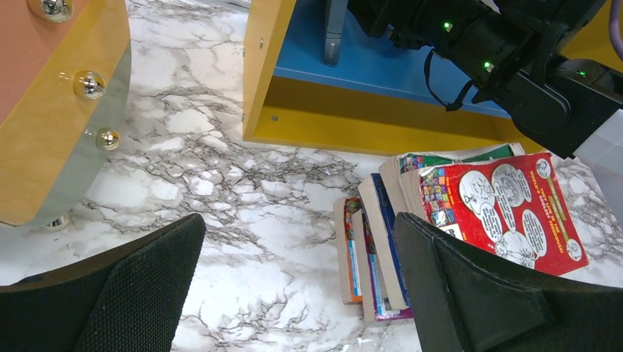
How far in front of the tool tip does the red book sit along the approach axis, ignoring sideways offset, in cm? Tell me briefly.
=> 10.1 centimetres from the fingertips.
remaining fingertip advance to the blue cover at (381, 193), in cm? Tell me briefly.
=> 13.1 centimetres more.
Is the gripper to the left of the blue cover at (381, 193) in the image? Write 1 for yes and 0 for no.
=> 1
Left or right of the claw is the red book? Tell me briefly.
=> Confirmed: right.
